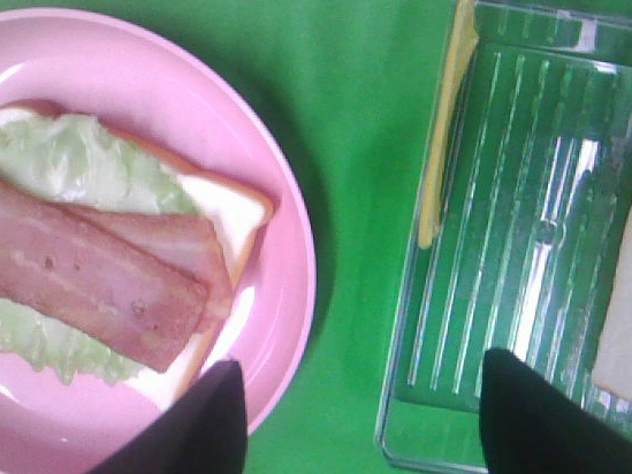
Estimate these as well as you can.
> Compared with the right side of the image, does the left side show more or less of the tray near (576, 88)?
less
> If this photo were cut into a left photo and a right photo, which one, right or left, would the plate near (92, 62) mostly fit into?
left
